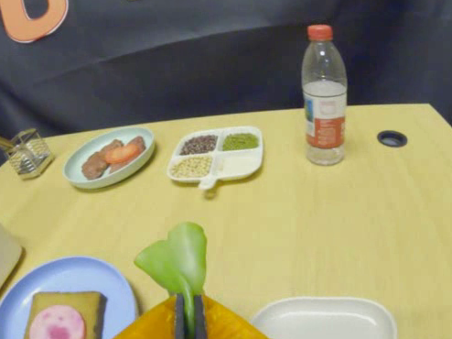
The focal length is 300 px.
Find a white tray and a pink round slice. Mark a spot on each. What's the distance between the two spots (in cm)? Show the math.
White tray: at (232, 162), depth ≈ 47.4 cm
Pink round slice: at (58, 324), depth ≈ 24.0 cm
Offset across the image ≈ 28.3 cm
Depth offset = 47.4 - 24.0 = 23.4 cm
Distance = √(offset across the image² + depth offset²) = √(28.3² + 23.4²) = 36.7 cm
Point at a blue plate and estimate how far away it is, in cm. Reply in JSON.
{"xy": [69, 274], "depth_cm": 33.3}
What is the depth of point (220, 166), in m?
0.47
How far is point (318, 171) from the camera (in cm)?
42.8
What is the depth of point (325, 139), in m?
0.40
